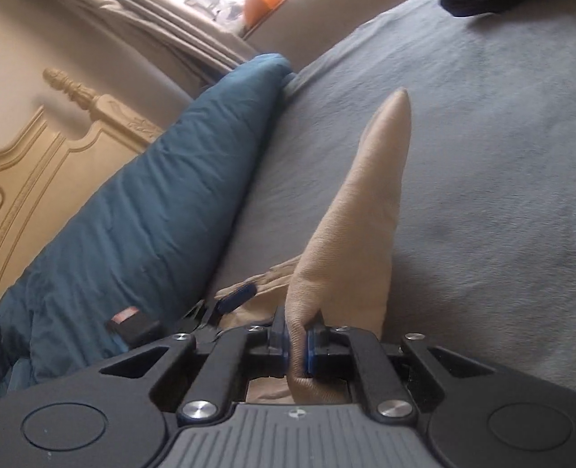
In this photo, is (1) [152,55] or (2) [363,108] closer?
(2) [363,108]

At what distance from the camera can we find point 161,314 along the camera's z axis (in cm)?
54.6

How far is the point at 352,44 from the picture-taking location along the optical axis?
0.705 meters

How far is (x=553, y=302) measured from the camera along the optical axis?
0.604 ft

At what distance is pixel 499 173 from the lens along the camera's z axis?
27.1 centimetres

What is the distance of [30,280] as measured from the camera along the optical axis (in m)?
0.640

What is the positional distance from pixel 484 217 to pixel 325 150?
0.333 metres

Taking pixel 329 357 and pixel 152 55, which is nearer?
pixel 329 357

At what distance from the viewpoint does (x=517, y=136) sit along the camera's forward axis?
269mm

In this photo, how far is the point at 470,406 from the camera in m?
0.053

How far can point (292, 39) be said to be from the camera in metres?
1.411

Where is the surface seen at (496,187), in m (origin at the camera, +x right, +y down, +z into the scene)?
(0.196, -0.043, 0.268)

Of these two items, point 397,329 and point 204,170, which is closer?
point 397,329

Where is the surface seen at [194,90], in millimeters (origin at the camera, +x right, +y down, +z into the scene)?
(-447, -679, 1443)

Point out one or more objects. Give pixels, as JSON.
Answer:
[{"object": "carved cream headboard", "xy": [9, 194]}]

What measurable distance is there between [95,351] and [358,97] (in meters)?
0.640

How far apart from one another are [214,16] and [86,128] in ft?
3.135

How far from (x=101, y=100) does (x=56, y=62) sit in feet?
1.305
